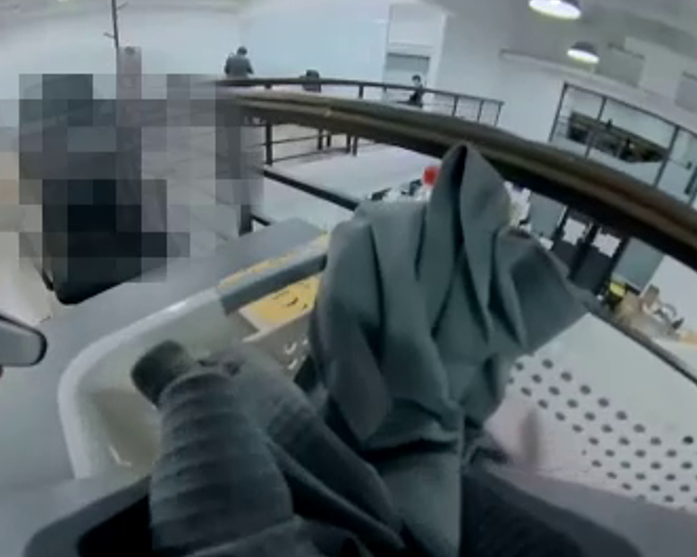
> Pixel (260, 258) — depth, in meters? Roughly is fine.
0.58
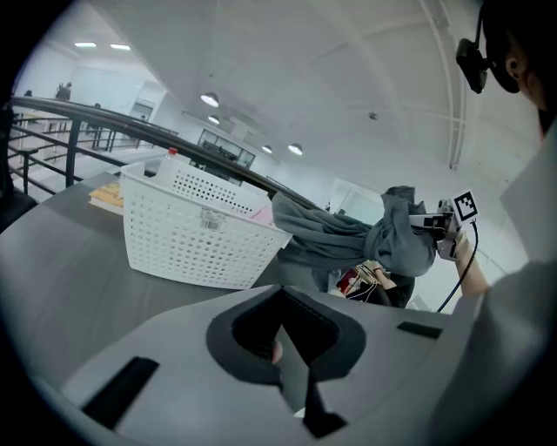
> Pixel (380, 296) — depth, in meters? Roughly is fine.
0.95
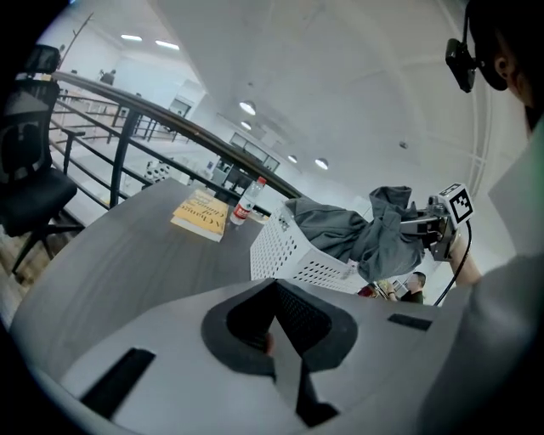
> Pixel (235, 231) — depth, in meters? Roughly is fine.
0.50
